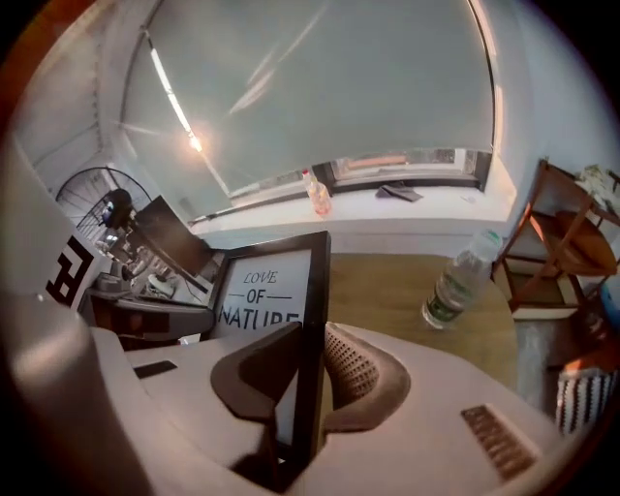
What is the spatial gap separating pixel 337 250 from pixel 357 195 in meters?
0.38

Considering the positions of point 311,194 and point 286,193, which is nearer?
point 311,194

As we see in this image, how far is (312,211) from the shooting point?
936 millimetres

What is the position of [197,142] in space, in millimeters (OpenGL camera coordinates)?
(-1043, 962, -963)

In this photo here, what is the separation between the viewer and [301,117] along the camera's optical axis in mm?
656

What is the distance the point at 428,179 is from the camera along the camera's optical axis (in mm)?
698

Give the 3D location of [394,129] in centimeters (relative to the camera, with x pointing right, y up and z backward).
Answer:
(40.8, 58.1, -54.3)

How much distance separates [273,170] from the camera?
0.98 m

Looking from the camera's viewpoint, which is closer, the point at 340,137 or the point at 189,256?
the point at 340,137

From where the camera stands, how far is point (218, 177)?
1219 mm

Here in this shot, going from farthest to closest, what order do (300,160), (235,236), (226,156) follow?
(235,236) > (226,156) > (300,160)

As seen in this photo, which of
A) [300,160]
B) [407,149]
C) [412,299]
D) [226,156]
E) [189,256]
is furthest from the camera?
[189,256]

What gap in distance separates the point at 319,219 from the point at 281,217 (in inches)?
13.68

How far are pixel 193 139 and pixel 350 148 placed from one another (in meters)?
1.39

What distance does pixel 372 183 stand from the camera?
86.9 cm

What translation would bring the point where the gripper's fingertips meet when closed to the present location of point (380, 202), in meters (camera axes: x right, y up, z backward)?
(0.390, 0.304, -0.647)

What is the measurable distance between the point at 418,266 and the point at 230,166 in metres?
1.51

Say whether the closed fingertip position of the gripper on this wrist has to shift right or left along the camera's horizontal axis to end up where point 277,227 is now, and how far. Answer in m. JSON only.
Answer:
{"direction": "left", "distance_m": 0.230}

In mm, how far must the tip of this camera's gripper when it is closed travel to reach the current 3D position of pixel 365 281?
578

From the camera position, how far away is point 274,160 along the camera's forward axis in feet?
3.00

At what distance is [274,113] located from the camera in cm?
67.4

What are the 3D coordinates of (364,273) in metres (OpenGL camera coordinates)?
(0.246, -0.118, -0.648)

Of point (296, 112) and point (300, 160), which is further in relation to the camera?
point (300, 160)

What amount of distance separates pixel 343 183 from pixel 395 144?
0.43 metres

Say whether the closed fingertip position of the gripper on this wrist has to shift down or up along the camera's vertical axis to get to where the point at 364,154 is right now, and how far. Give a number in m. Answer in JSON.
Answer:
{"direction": "up", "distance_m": 0.558}

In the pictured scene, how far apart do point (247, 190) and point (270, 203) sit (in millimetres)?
313

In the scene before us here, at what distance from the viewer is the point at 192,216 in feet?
6.81
